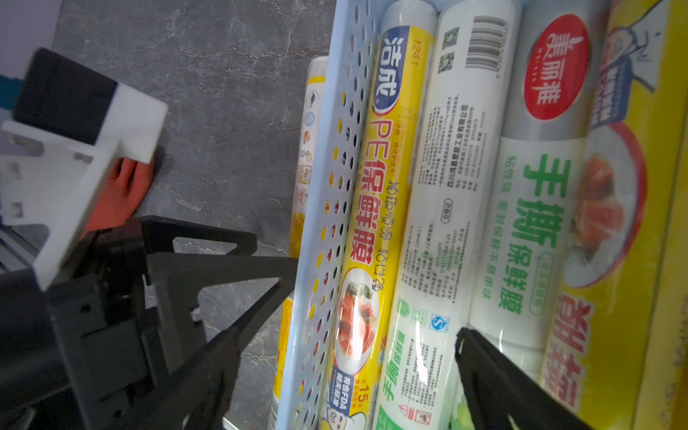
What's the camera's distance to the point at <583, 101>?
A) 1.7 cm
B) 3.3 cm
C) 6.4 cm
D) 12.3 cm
D
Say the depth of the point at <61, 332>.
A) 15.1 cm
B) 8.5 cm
B
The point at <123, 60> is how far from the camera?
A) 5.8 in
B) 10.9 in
B
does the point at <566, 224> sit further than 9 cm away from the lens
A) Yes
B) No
A
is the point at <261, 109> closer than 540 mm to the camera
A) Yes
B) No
A
